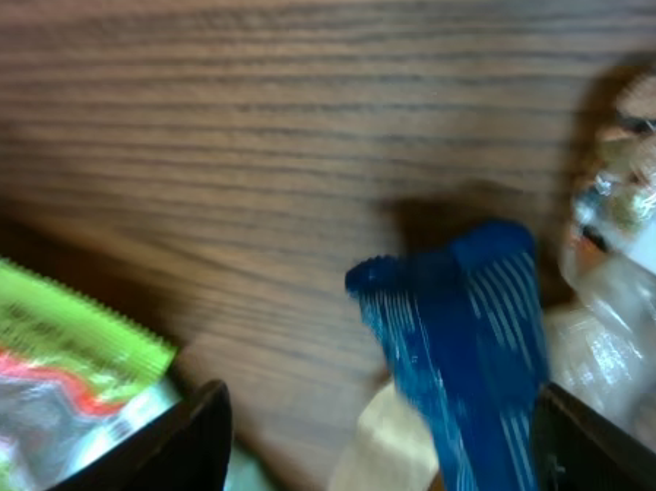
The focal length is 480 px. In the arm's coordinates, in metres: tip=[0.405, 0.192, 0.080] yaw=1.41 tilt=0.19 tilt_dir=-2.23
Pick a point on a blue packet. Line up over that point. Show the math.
Blue packet: at (449, 298)
Spot straight below the gripper: (405, 300)
Error right in the image: about 0.012 m
Error up in the image: about 0.001 m
Image right, in the arm's axes = (cos(yaw), sin(yaw)) = (cos(1.41), sin(1.41)) = (0.160, 0.987)
Image up, in the arm's axes = (-sin(yaw), cos(yaw)) = (-0.987, 0.160)
Move = error right * image right + error up * image up = 0.012 * (0.160, 0.987) + 0.001 * (-0.987, 0.160) = (0.001, 0.012) m
Target = tip + move = (0.405, 0.192) + (0.001, 0.012) = (0.406, 0.204) m
Length of the move = sqrt(0.001^2 + 0.012^2) = 0.012 m
Already lined up (within 0.02 m)? 0.012 < 0.02, so yes
